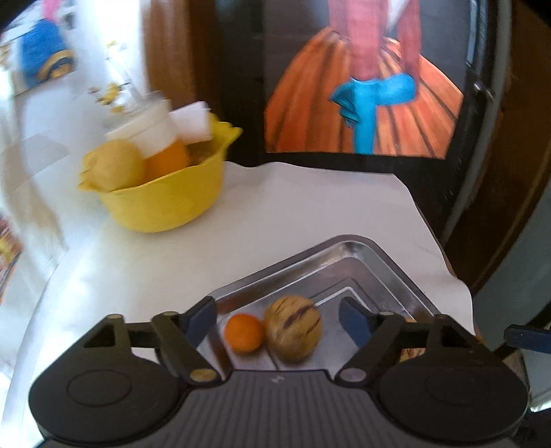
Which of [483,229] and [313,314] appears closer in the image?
[313,314]

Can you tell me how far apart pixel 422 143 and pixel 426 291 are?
2.019ft

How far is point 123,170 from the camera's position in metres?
0.197

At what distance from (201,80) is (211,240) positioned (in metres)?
0.284

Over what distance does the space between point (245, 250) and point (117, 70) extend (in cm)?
31.9

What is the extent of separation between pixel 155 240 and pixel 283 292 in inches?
6.94

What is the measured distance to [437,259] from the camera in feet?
0.865

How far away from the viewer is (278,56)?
0.470 meters

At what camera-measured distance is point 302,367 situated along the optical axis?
184 mm

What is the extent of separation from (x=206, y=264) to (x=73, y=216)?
195mm

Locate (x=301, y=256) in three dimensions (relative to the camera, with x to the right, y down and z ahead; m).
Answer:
(0.023, 0.016, 0.251)

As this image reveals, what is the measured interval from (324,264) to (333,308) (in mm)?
48

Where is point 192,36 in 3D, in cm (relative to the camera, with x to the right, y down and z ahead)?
(-13.1, -31.2, 28.3)

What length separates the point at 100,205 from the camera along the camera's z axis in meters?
0.305

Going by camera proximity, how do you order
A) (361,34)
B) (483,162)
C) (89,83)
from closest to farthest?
(89,83), (361,34), (483,162)

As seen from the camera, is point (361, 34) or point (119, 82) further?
point (361, 34)

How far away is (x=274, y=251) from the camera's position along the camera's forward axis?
0.917 ft

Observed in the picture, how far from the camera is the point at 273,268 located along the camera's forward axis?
243 millimetres

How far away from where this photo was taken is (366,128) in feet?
2.018

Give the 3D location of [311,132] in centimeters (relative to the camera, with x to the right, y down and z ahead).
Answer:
(8.7, -27.6, 61.6)

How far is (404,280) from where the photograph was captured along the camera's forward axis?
0.230 meters

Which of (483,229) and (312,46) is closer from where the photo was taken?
(312,46)

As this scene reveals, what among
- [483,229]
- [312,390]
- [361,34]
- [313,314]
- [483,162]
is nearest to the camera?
[312,390]
